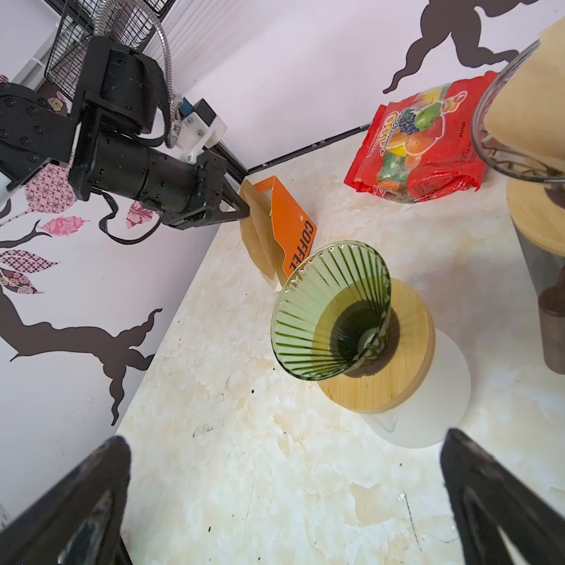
(1) How far must the jaws travel forward to reach the level of the orange filter box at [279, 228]?
Solution: 36.3 centimetres.
(2) Follow the gripper's pointing line: does it get within 2.7 centimetres of the orange filter box?
Solution: No.
